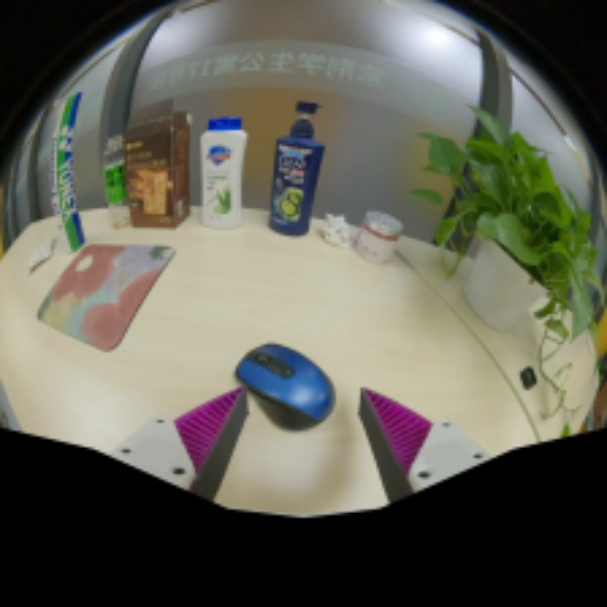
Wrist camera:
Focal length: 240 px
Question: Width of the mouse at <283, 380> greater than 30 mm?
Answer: yes

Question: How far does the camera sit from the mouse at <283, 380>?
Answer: Depth: 7.3 in.

